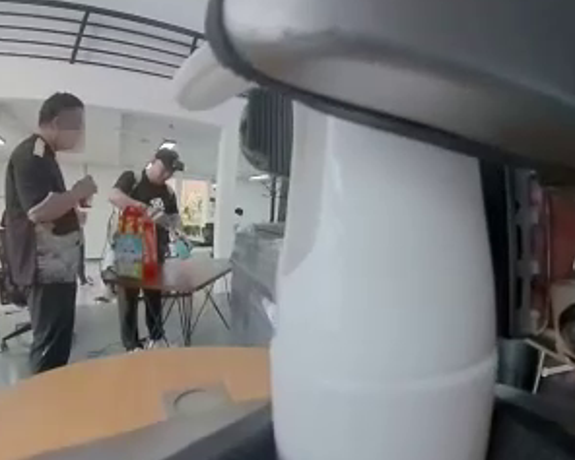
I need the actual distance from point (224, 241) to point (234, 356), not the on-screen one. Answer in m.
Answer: About 4.80 m, straight-line.
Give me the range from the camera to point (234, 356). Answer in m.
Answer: About 1.03 m from the camera.
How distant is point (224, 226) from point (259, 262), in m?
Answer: ~3.96 m
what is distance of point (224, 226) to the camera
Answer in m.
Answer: Roughly 5.69 m from the viewpoint.
